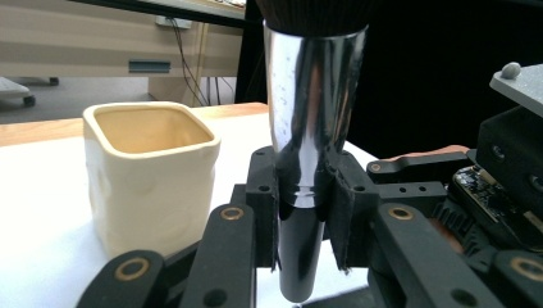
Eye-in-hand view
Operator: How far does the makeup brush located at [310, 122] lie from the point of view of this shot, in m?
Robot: 0.070 m.
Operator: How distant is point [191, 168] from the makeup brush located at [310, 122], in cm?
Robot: 14.6 cm.
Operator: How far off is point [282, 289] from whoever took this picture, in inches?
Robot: 5.7 in.
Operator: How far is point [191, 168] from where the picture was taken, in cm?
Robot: 19.8 cm.
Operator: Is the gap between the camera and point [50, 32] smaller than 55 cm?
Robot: No.
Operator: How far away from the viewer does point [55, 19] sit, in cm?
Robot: 108.1 cm.
